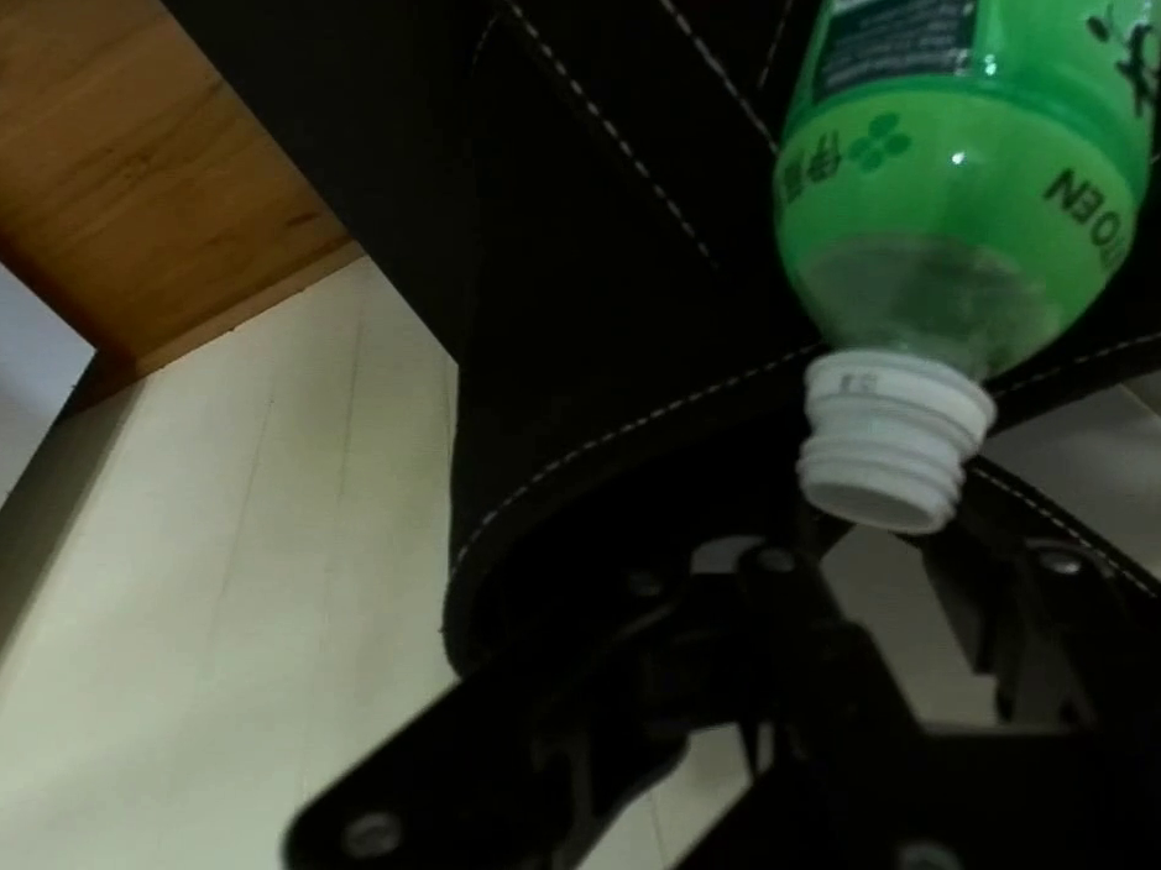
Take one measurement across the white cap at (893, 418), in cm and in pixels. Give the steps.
Real size ≈ 2.9 cm
Edges: (869, 525), (908, 355)
Size in the image = √((908 − 869)² + (525 − 355)²) = 174 px
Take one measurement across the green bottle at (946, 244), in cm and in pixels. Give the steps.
Real size ≈ 6.0 cm
Edges: (777, 222), (1117, 267)
Size in the image = √((1117 − 777)² + (267 − 222)²) = 343 px
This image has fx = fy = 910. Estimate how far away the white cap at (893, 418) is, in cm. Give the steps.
Depth = focal length × real size ÷ size in the image = 910 × 2.9 ÷ 174 = 15.2 cm
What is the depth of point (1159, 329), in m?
0.210
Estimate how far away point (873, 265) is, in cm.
15.0
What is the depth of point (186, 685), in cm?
52.6
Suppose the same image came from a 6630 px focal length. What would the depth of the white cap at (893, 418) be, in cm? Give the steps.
Depth = focal length × real size ÷ size in the image = 6630 × 2.9 ÷ 174 = 110.5 cm
